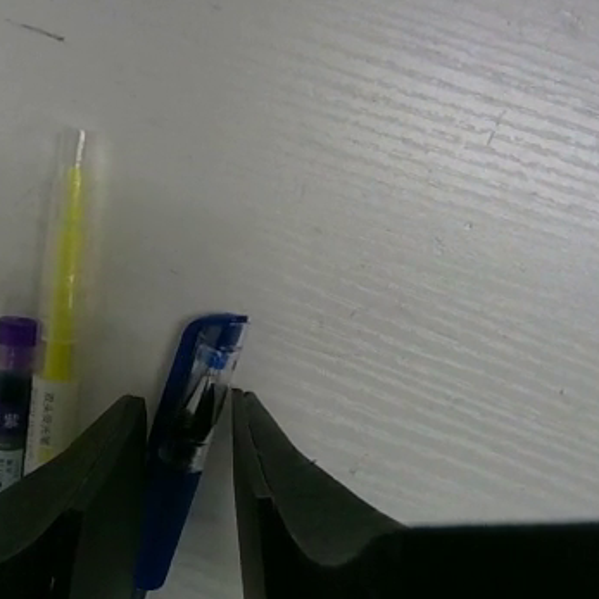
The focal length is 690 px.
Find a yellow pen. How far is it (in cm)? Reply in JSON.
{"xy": [54, 413], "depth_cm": 14.8}
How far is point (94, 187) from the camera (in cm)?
14.4
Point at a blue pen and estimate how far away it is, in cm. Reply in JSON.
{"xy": [195, 392], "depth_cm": 14.7}
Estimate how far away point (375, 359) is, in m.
0.146
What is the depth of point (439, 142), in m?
0.138
